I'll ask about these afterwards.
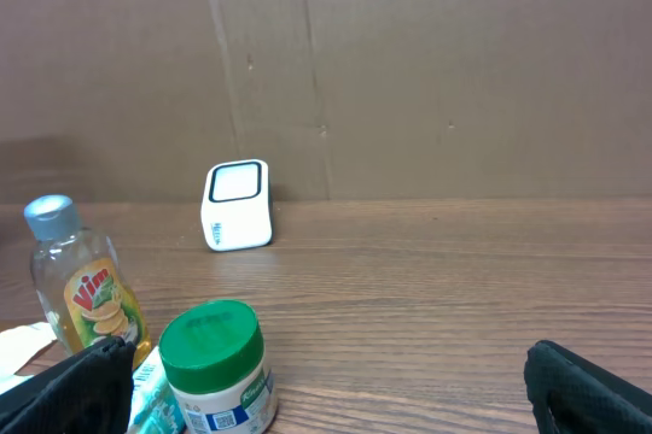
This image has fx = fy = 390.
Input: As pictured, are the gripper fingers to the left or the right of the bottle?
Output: right
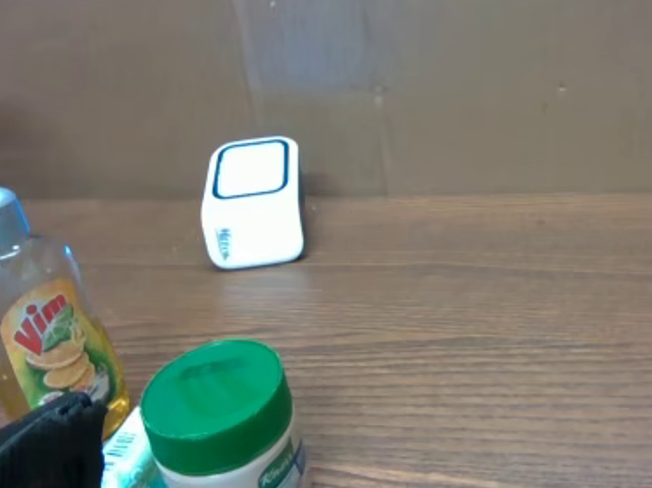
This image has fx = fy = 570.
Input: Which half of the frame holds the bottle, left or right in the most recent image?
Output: left
